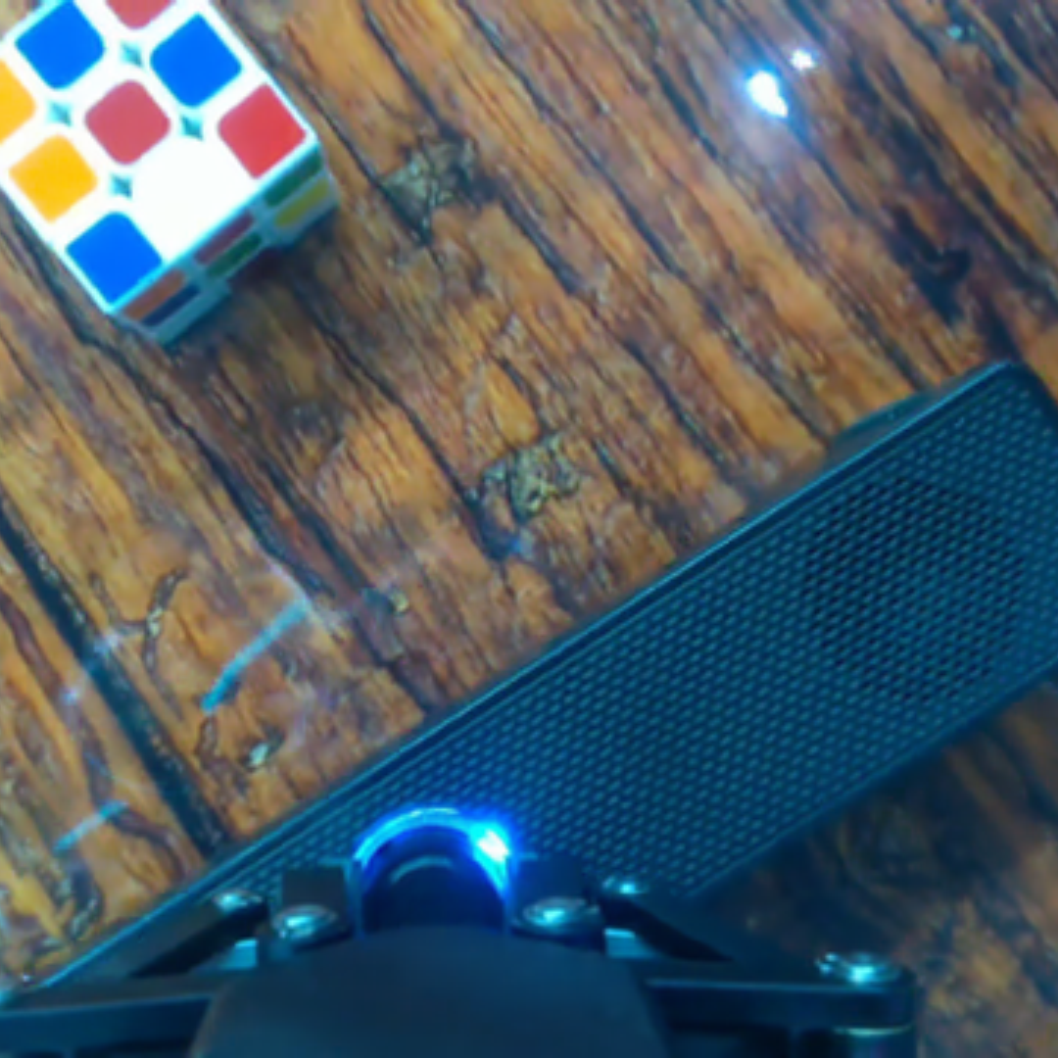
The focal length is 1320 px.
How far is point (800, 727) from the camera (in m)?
0.270
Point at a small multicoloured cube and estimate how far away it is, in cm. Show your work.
Location: (124, 116)
Edges: (38, 230), (251, 55)
Span in the image = sqrt((251 - 38)**2 + (230 - 55)**2) = 276 px
True span ~ 5.5 cm
Depth = focal length * true span / span in the image = 1320 * 5.5 / 276 = 26.3 cm
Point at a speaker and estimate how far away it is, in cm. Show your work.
Location: (938, 568)
Edges: (586, 629), (741, 868)
Span in the image = sqrt((741 - 586)**2 + (868 - 629)**2) = 285 px
True span ~ 5.8 cm
Depth = focal length * true span / span in the image = 1320 * 5.8 / 285 = 26.9 cm
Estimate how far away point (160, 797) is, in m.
0.326
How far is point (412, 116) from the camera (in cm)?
32.2
